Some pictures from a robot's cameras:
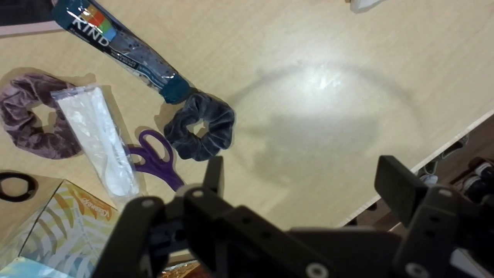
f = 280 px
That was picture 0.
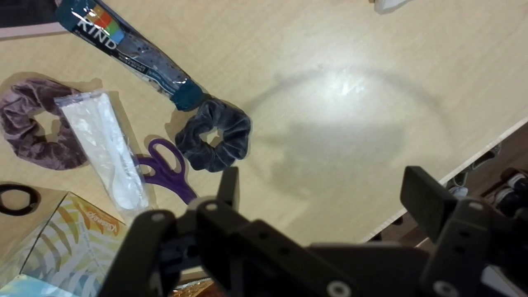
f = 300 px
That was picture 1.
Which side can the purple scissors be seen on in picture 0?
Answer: Left.
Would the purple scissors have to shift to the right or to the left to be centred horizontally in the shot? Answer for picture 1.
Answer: Right.
